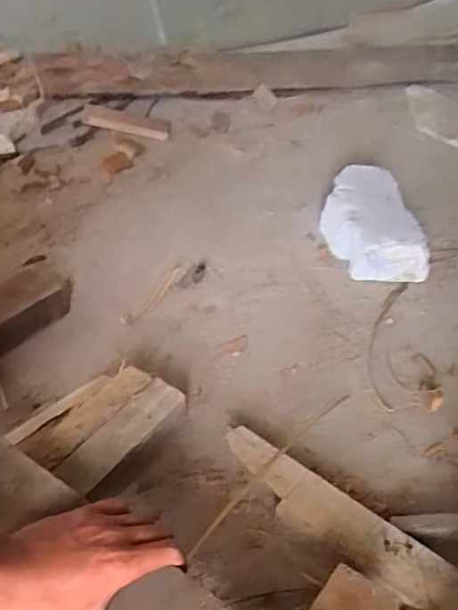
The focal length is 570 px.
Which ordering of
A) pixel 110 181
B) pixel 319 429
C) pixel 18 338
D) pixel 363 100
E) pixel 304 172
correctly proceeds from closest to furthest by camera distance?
pixel 319 429 → pixel 18 338 → pixel 110 181 → pixel 304 172 → pixel 363 100

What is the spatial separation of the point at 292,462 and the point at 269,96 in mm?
883

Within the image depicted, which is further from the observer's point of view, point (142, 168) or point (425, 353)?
point (142, 168)

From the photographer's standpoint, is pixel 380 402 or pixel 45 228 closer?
pixel 380 402

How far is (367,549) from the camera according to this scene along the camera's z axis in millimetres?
502

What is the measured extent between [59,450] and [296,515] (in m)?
0.24

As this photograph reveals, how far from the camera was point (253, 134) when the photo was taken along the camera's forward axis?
3.889 feet

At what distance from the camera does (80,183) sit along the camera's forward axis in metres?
1.00

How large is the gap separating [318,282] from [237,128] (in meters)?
0.45

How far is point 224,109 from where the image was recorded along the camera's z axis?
1222mm

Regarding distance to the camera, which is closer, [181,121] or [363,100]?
[181,121]

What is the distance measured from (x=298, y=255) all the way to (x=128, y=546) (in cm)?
60.5

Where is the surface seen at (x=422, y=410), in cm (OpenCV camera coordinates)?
(24.3, 13.3, 68.9)

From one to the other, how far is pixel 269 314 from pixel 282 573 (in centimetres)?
37.6

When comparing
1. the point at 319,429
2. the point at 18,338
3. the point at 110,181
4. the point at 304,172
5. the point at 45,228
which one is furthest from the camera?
the point at 304,172

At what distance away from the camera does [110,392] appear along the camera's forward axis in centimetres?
59.6

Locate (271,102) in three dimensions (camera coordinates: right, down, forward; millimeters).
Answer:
(87, -383, 1257)

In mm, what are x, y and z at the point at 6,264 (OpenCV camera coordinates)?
(-312, -47, 843)

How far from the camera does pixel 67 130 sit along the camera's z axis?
111.1 centimetres

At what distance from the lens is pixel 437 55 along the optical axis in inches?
55.71

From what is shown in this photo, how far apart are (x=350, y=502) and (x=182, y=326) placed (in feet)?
1.12

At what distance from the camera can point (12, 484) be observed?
0.46 meters

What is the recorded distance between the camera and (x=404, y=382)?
2.373 feet
